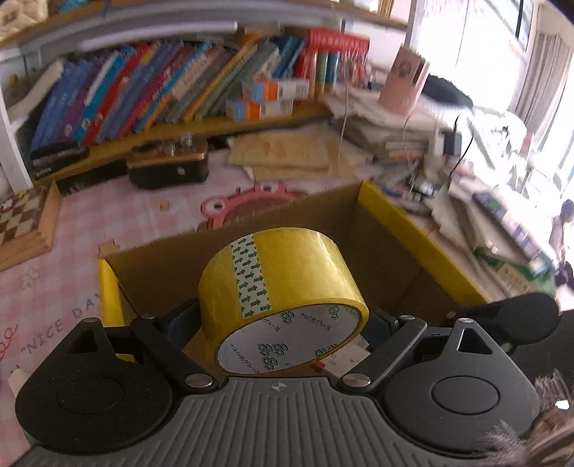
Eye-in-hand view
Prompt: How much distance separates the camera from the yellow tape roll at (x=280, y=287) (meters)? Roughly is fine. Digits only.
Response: 0.10

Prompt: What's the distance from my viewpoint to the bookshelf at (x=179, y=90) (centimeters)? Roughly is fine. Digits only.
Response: 45

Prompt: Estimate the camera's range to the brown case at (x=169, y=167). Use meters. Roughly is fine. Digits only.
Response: 0.37

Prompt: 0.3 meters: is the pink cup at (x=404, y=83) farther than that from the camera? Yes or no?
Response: yes

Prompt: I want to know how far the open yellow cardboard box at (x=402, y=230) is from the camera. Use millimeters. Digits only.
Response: 210

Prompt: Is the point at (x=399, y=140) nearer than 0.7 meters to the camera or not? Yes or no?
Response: yes

